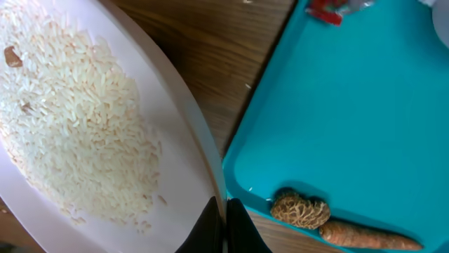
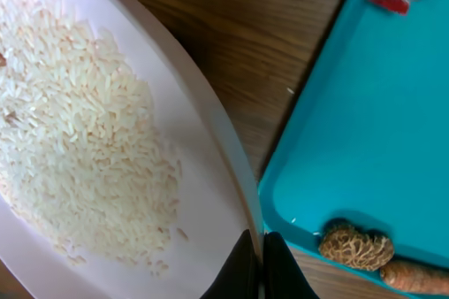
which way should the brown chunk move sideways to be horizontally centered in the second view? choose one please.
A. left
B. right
A
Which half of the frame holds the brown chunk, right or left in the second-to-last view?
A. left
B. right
B
